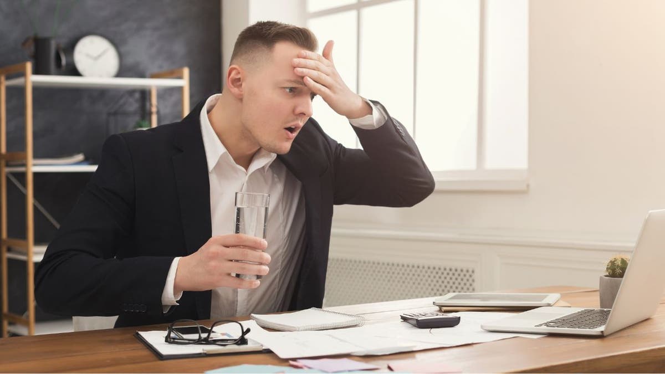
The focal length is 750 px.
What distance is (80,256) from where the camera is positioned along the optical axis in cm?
160

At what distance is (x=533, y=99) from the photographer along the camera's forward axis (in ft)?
10.4

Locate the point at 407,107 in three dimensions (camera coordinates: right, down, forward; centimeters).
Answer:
(40, -43, 402)

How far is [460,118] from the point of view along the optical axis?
3.75 meters

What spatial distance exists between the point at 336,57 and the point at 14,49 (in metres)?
1.81

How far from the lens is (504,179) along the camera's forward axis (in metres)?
3.38

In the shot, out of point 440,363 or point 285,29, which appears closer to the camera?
point 440,363

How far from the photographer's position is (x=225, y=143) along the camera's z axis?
203 cm

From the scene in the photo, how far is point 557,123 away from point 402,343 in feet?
6.45

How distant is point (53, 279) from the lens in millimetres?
1592

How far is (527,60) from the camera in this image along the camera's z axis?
341 centimetres

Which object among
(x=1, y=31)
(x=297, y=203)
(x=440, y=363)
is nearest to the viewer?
(x=440, y=363)

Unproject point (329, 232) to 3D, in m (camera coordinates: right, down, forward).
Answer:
(-0.01, 0.13, 2.12)

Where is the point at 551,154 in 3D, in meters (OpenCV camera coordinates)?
(0.91, -0.14, 3.11)

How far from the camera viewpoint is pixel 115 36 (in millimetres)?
4457

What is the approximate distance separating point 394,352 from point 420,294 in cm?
233

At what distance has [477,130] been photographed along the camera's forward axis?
142 inches

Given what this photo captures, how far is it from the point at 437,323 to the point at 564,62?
1.86 m

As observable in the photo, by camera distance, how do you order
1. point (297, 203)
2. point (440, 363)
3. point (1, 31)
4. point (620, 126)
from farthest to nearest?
point (1, 31), point (620, 126), point (297, 203), point (440, 363)

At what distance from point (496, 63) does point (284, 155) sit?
182cm

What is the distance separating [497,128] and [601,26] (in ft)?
2.53

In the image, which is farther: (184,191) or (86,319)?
(86,319)

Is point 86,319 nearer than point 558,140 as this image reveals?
Yes
